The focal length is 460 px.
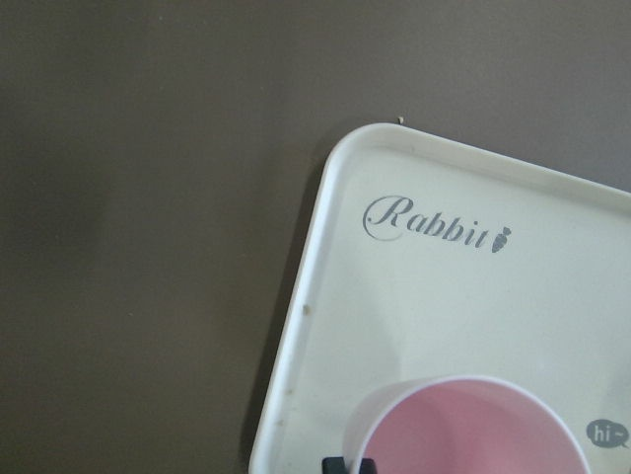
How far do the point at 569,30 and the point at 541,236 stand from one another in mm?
132

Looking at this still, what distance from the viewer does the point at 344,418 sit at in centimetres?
24.8

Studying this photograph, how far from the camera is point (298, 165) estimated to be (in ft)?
0.83

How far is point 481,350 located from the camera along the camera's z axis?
262 mm

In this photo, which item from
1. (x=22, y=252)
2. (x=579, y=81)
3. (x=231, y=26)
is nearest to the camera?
(x=22, y=252)

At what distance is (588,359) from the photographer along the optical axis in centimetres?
27.1

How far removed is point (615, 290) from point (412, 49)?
189mm

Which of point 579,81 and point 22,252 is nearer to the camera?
point 22,252

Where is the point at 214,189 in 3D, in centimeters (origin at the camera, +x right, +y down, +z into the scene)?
(-5.5, -2.7, 24.7)

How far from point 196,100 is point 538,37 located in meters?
0.21

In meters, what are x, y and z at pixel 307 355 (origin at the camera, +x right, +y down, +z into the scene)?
(-0.005, 0.063, 0.248)

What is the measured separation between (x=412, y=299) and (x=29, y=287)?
20.1 cm

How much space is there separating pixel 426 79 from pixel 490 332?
0.15 m

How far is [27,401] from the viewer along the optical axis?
0.23 meters

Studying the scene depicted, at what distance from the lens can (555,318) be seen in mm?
270

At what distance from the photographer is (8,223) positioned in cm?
23.0

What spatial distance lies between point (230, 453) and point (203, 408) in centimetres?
2.8

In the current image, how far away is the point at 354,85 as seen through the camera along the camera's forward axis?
26.2 cm

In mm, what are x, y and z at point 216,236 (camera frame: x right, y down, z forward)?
(-53, -2, 245)

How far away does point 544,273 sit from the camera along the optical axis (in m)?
0.27

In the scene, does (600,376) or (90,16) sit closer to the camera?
(90,16)

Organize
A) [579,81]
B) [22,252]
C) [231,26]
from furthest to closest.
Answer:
[579,81], [231,26], [22,252]
